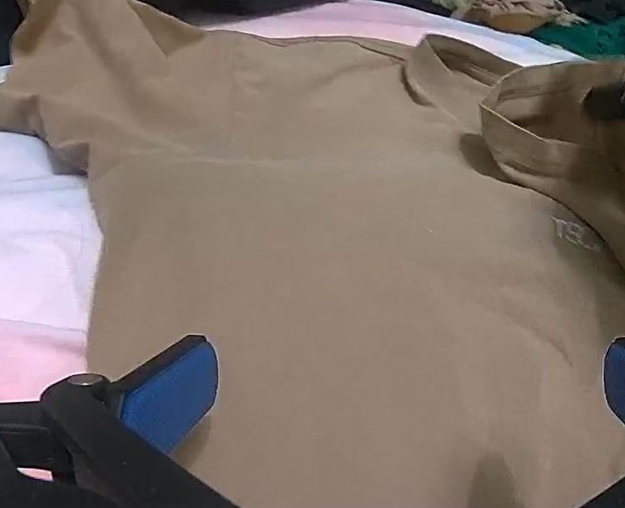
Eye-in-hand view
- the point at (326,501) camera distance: 18.7 centimetres
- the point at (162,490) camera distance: 7.3 centimetres
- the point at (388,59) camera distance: 46.5 centimetres
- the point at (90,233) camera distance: 26.1 centimetres
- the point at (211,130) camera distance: 34.1 centimetres
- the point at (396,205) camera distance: 29.1 centimetres
